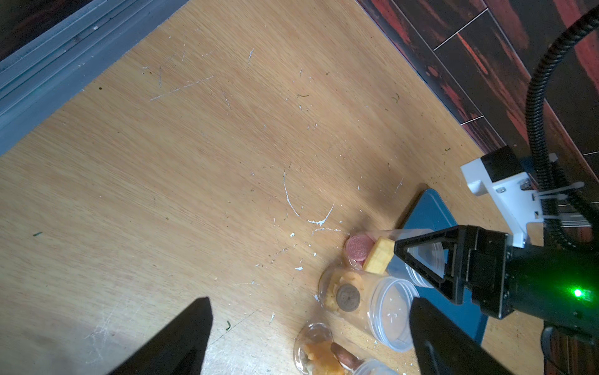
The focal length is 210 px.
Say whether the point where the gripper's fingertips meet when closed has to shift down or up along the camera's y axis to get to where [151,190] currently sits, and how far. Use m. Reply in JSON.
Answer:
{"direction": "up", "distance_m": 0.050}

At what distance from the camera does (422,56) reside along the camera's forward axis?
1.623ft

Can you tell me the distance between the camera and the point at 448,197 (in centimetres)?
49.9

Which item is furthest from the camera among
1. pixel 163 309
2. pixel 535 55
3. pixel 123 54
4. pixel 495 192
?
pixel 535 55

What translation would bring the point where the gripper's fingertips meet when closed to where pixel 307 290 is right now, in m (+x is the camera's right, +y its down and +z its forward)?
(0.001, 0.085, 0.208)

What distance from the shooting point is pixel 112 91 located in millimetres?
237

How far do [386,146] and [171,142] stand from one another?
37.4cm

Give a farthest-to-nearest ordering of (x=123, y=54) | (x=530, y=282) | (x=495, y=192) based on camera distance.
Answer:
(x=123, y=54), (x=495, y=192), (x=530, y=282)

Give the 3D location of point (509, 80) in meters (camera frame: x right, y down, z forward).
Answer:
(0.446, -0.226, 0.461)

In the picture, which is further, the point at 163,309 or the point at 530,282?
the point at 163,309

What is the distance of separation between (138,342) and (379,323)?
24.2cm

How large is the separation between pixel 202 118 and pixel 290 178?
0.140m

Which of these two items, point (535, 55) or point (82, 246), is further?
point (535, 55)

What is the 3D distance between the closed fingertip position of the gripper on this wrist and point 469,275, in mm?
168

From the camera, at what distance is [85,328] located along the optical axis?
0.197 meters

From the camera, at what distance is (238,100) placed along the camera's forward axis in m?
0.303

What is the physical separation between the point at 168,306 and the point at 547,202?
1.225 feet

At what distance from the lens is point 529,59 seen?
41.9 centimetres

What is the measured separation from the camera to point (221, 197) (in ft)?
0.889

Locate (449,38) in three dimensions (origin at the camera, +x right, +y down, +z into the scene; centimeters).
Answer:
(30.4, -30.2, 44.8)

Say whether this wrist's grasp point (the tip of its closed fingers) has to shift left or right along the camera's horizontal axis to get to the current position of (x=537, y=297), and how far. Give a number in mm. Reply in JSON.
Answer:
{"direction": "right", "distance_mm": 172}

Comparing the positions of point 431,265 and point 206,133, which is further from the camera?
point 206,133

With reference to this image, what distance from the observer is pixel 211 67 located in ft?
0.961

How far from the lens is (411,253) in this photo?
0.825ft

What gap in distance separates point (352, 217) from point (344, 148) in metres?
0.115

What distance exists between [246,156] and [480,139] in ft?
2.192

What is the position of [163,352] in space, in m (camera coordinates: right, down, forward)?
(-0.045, 0.047, 0.065)
